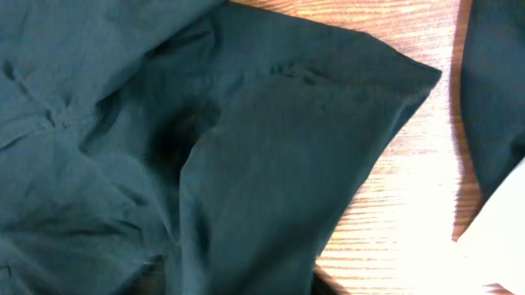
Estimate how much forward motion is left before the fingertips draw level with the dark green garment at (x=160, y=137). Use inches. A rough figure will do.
roughly 6 inches
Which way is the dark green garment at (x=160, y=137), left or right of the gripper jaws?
left
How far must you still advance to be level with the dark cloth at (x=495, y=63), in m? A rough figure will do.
roughly 0.11 meters
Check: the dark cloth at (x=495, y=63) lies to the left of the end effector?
nope
